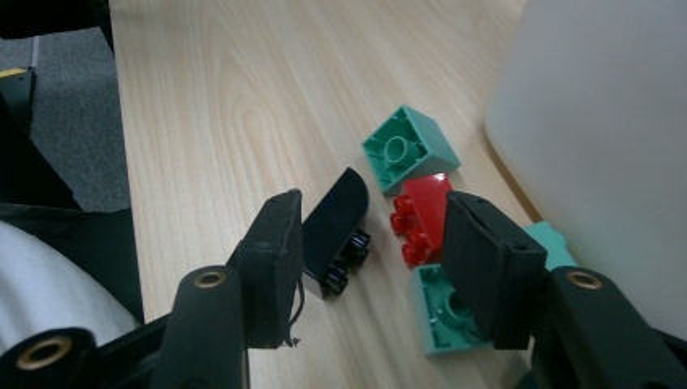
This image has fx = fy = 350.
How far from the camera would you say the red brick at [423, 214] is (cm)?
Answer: 14.0 cm.
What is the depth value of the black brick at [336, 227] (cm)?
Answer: That's 13.8 cm.
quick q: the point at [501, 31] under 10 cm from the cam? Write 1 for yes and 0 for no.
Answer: 0
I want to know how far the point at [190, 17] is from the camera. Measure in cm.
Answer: Its depth is about 25.4 cm.
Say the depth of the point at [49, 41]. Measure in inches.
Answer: Roughly 46.8 in from the viewpoint.
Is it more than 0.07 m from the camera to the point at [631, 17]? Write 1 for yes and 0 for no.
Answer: 1
